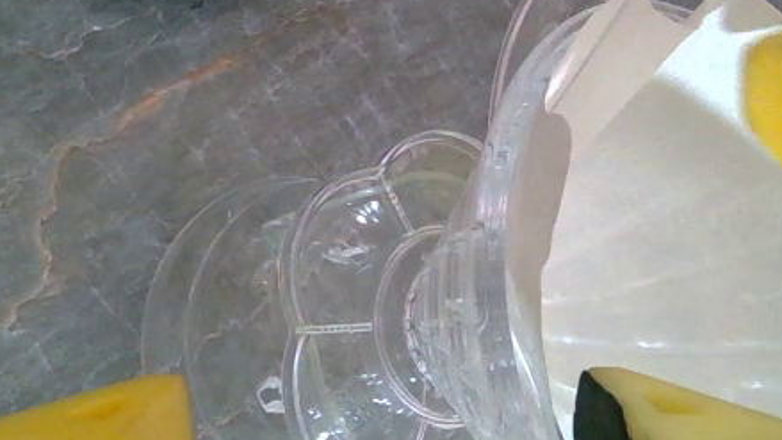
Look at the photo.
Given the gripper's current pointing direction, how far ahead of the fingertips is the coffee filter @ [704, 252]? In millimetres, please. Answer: Approx. 58 millimetres.
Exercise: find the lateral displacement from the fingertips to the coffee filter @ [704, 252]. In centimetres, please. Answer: 7.0 centimetres right.
